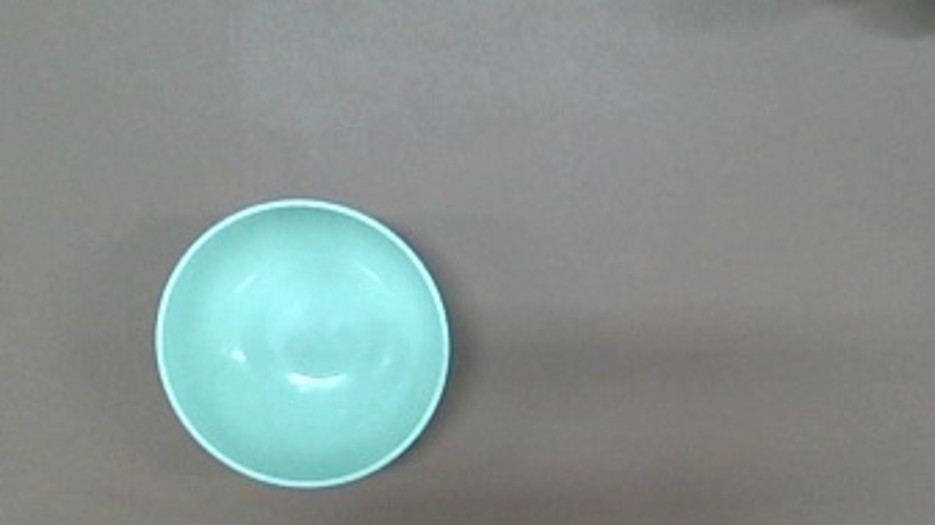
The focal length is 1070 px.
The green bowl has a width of 5.4 inches.
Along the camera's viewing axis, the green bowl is 21.2 inches out.
